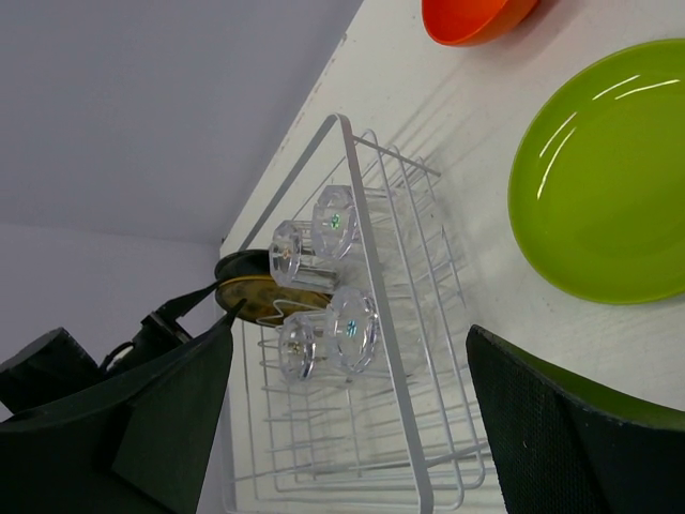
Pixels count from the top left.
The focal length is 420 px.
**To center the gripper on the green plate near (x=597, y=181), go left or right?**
right

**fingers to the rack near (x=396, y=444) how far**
12.8 inches

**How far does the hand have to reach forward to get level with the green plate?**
5.0 inches

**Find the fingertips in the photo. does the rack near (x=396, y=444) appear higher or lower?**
lower

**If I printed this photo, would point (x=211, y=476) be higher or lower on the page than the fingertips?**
lower

